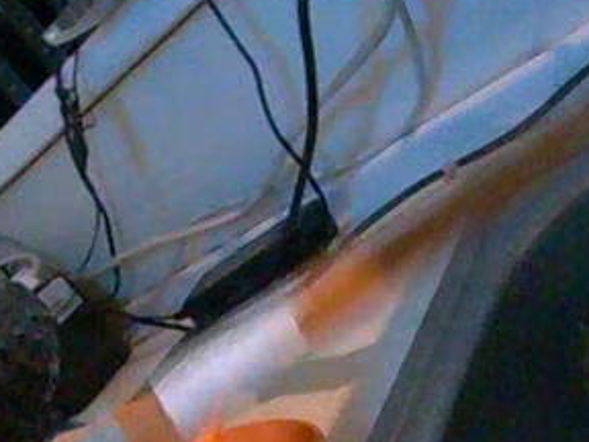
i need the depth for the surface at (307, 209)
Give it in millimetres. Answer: 615 millimetres.
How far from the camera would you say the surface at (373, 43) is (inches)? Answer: 21.2 inches.
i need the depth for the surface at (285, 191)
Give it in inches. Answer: 24.7 inches.
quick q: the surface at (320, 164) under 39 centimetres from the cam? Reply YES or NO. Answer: NO.
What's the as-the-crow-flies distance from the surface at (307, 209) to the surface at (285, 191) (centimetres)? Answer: 2.5 centimetres.
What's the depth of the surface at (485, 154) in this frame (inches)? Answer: 21.0 inches.
